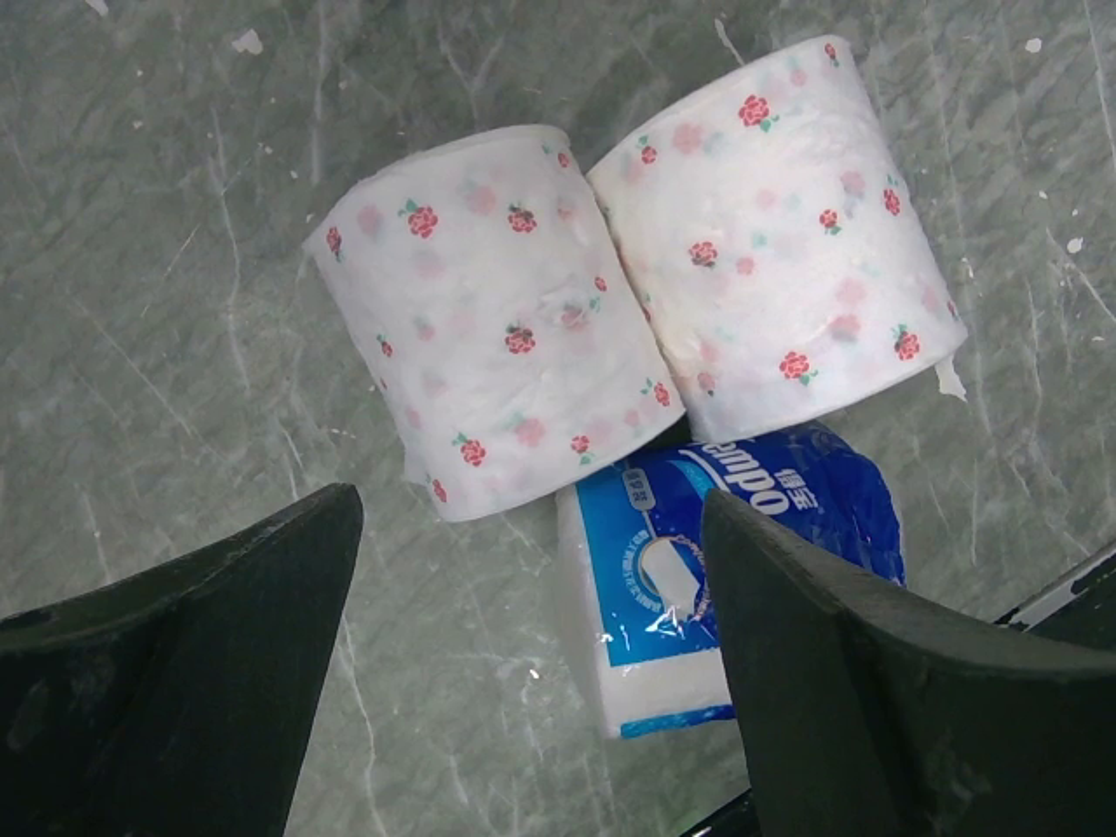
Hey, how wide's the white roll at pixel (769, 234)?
9.9 centimetres wide.
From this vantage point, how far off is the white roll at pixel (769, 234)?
22.1 centimetres or so.
